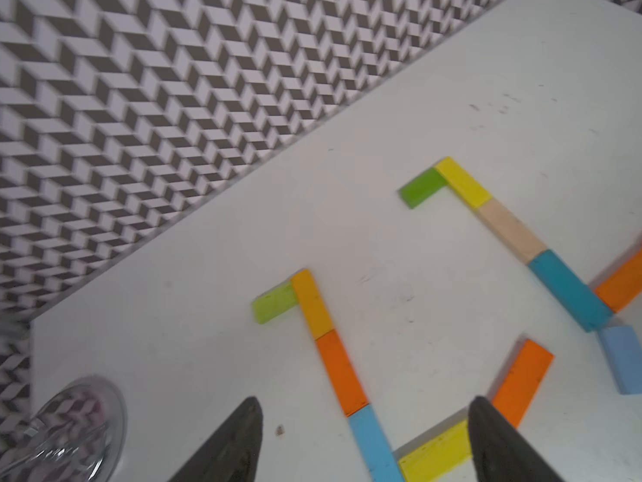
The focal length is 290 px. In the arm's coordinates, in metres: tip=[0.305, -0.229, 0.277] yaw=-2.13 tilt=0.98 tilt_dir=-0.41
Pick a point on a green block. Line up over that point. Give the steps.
Green block: at (427, 184)
Where the gripper would land: (399, 405)
Error right in the image ≈ 0.061 m
Error up in the image ≈ 0.253 m
Image right, in the arm's axes = (cos(yaw), sin(yaw)) = (cos(-2.13), sin(-2.13)) = (-0.531, -0.848)
Image up, in the arm's axes = (-sin(yaw), cos(yaw)) = (0.848, -0.531)
Move = error right * image right + error up * image up = 0.061 * (-0.531, -0.848) + 0.253 * (0.848, -0.531) = (0.182, -0.186) m
New position = tip + move = (0.305, -0.229) + (0.182, -0.186) = (0.487, -0.415) m
Length of the move = sqrt(0.182^2 + (-0.186)^2) = 0.260 m
Lined up to begin with (within 0.02 m)? 0.260 >= 0.02, so no
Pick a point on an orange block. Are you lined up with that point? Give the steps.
Orange block: at (516, 394)
Where the gripper would land: (399, 405)
Error right in the image ≈ 0.117 m
Error up in the image ≈ 0.009 m
Image right, in the arm's axes = (cos(yaw), sin(yaw)) = (cos(-2.13), sin(-2.13)) = (-0.531, -0.848)
Image up, in the arm's axes = (-sin(yaw), cos(yaw)) = (0.848, -0.531)
Move = error right * image right + error up * image up = 0.117 * (-0.531, -0.848) + 0.009 * (0.848, -0.531) = (-0.054, -0.104) m
New position = tip + move = (0.305, -0.229) + (-0.054, -0.104) = (0.251, -0.333) m
Length of the move = sqrt((-0.054)^2 + (-0.104)^2) = 0.117 m
Lined up (within 0.02 m)? 0.117 >= 0.02, so no
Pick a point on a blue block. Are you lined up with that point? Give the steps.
Blue block: at (579, 300)
Where the gripper would land: (399, 405)
Error right in the image ≈ 0.197 m
Error up in the image ≈ 0.092 m
Image right, in the arm's axes = (cos(yaw), sin(yaw)) = (cos(-2.13), sin(-2.13)) = (-0.531, -0.848)
Image up, in the arm's axes = (-sin(yaw), cos(yaw)) = (0.848, -0.531)
Move = error right * image right + error up * image up = 0.197 * (-0.531, -0.848) + 0.092 * (0.848, -0.531) = (-0.027, -0.216) m
New position = tip + move = (0.305, -0.229) + (-0.027, -0.216) = (0.278, -0.445) m
Length of the move = sqrt((-0.027)^2 + (-0.216)^2) = 0.218 m
Lined up (within 0.02 m)? 0.218 >= 0.02, so no
